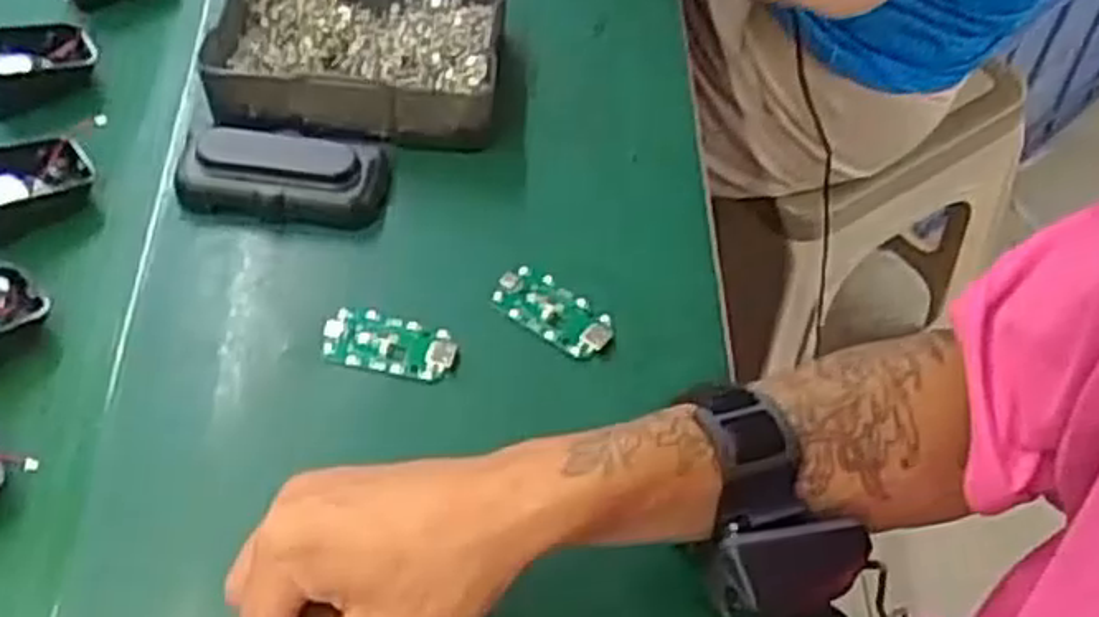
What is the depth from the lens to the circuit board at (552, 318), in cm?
54.6
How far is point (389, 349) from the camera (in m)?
0.526
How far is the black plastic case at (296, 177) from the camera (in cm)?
57.1
